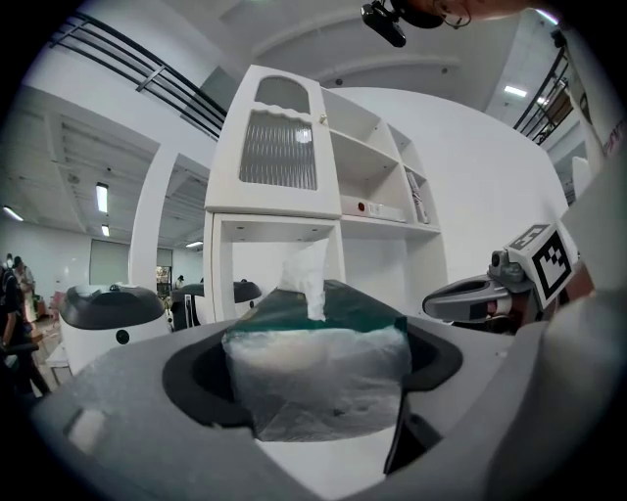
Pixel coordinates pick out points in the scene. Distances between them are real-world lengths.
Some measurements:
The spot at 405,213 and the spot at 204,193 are 104.6 inches apart.
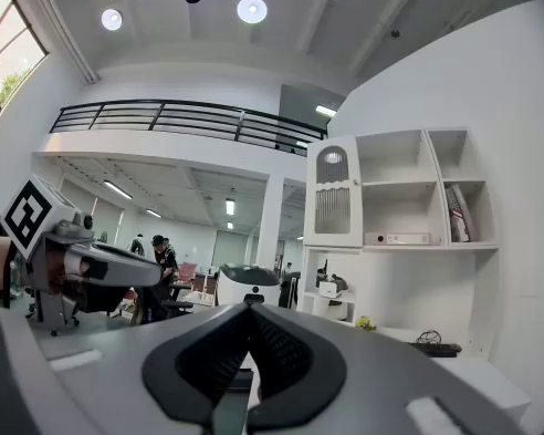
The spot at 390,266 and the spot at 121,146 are 149.0 inches apart.
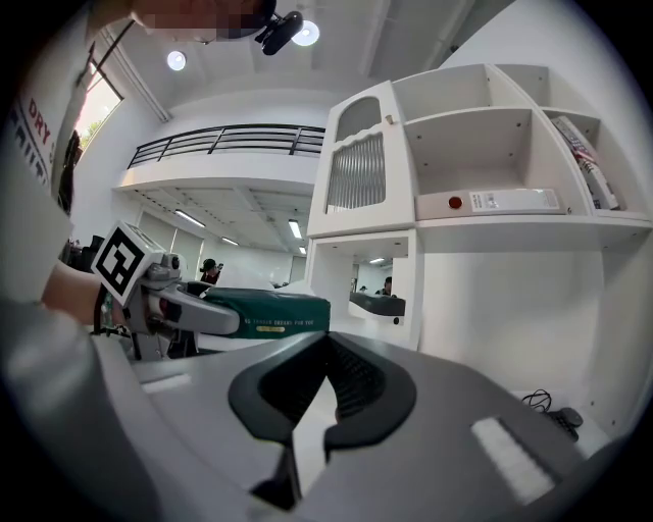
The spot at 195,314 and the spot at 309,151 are 106.9 inches apart.
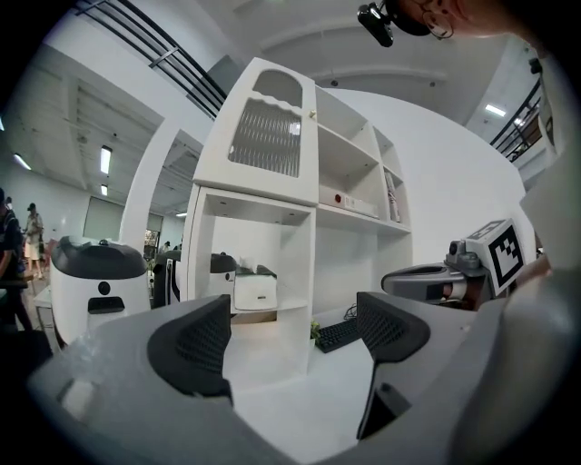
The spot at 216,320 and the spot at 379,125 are 60.9 inches apart.
